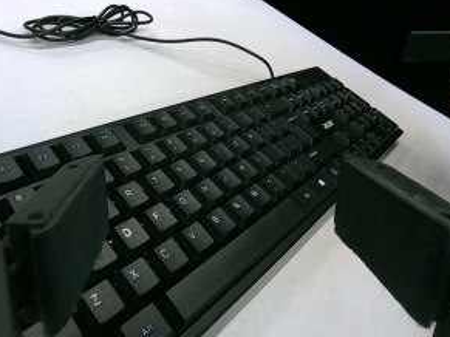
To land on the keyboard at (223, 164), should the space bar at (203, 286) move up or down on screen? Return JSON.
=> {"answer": "up"}
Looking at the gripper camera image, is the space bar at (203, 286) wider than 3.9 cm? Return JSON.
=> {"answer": false}
